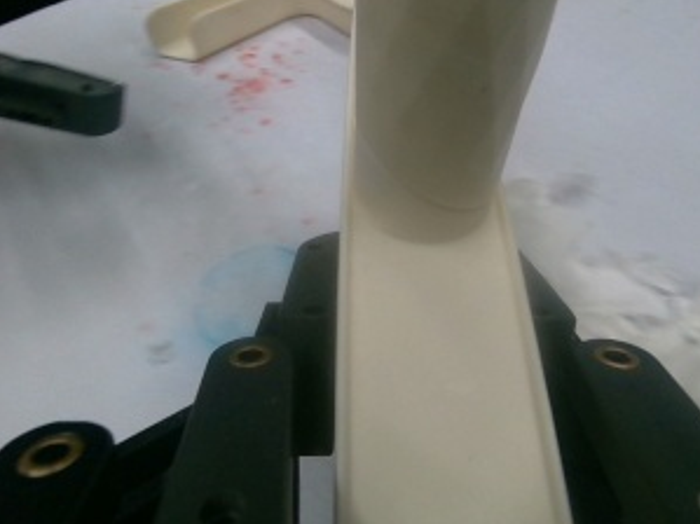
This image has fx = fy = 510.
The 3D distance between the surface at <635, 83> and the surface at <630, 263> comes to 0.103 m.
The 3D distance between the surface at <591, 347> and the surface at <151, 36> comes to 0.283 m.
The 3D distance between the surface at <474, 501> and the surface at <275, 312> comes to 0.044 m.
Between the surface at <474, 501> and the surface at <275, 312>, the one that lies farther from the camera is the surface at <275, 312>.
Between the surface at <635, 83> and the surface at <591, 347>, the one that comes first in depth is the surface at <591, 347>.
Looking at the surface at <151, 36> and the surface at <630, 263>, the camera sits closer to the surface at <630, 263>.
